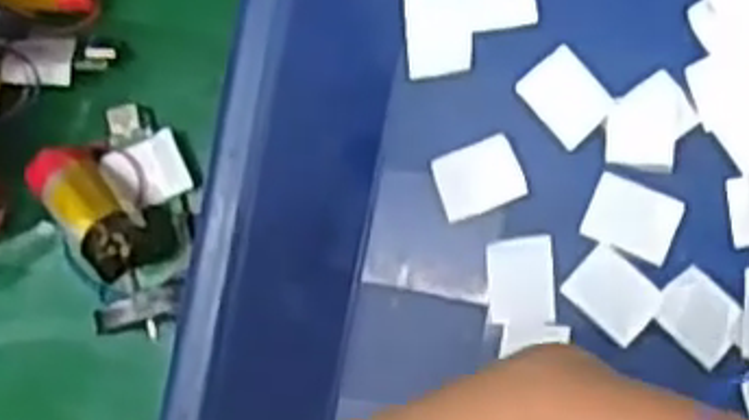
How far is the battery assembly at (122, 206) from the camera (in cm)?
29.9
